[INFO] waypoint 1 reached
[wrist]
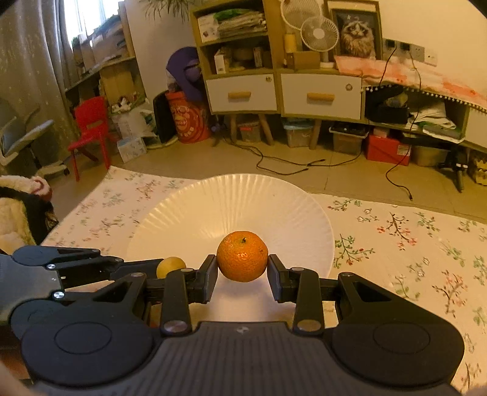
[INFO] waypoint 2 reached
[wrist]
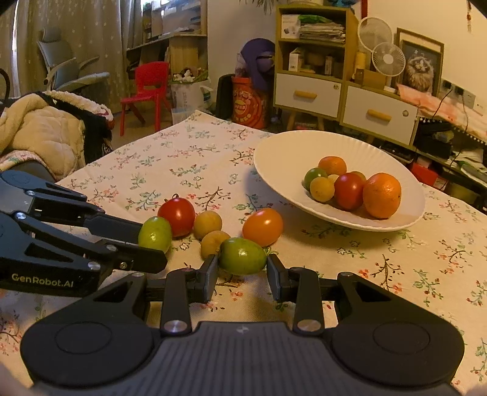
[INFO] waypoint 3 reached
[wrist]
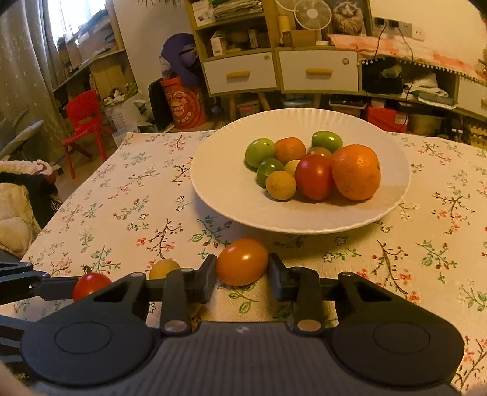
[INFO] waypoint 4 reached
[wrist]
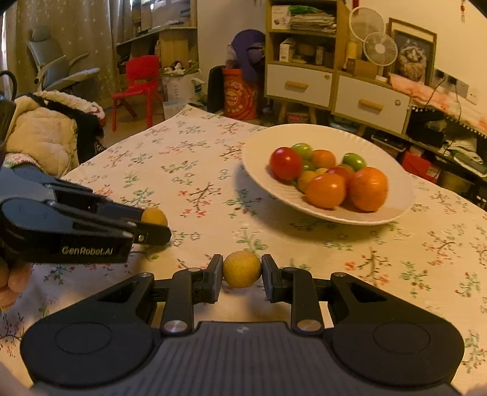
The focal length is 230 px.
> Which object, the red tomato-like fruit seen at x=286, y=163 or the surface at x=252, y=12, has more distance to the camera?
The surface at x=252, y=12.
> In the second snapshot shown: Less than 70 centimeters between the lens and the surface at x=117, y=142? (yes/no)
No.
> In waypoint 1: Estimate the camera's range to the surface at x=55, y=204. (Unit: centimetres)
Roughly 110.7 centimeters.
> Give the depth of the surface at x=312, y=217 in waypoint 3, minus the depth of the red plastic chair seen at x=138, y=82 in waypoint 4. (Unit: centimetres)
-121.7 centimeters.
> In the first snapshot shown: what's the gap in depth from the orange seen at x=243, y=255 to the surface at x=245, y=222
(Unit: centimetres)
Roughly 13.4 centimeters.
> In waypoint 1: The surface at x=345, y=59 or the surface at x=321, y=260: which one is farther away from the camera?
The surface at x=345, y=59.
